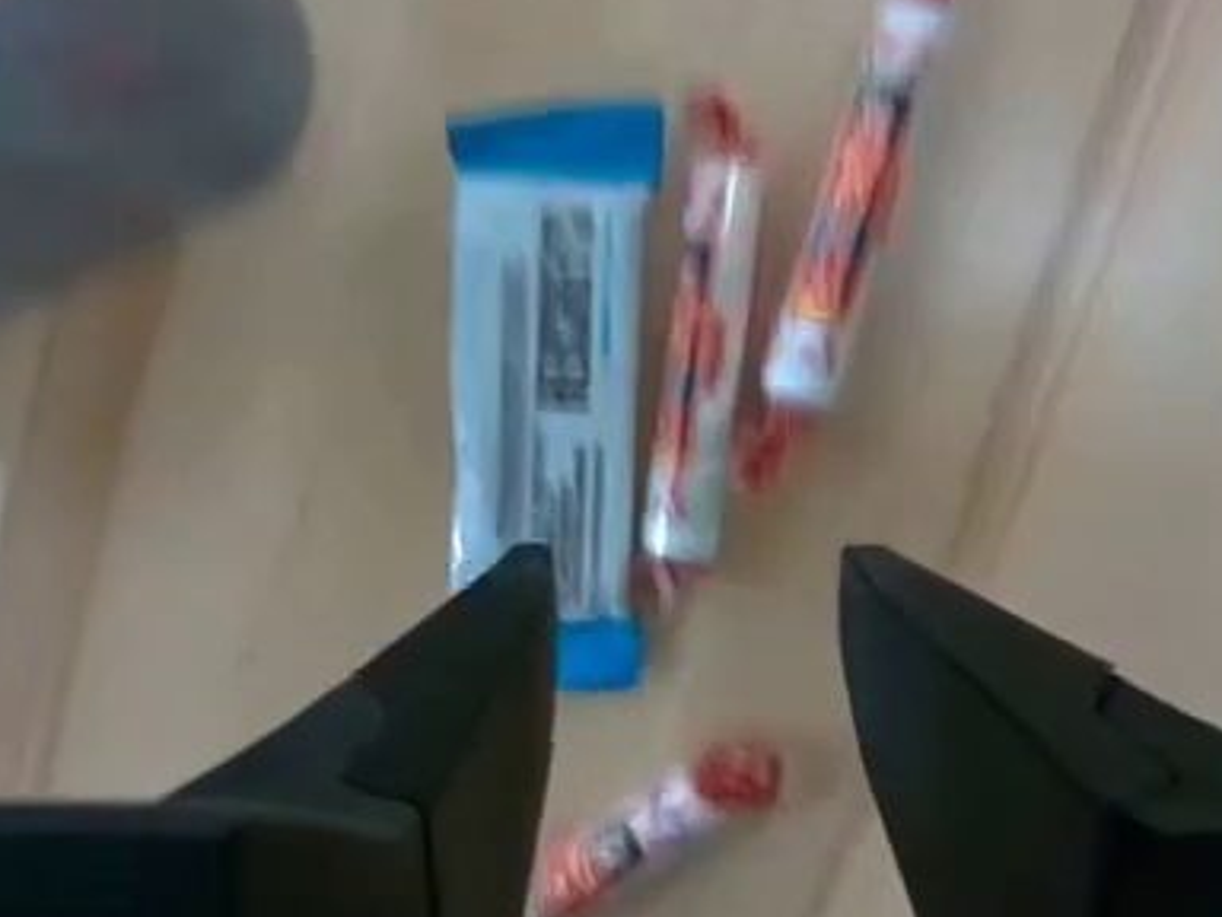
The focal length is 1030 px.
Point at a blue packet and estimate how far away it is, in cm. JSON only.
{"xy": [548, 431], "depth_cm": 16.2}
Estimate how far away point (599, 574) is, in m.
0.164
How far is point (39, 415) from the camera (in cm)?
18.9
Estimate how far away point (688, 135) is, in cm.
16.6
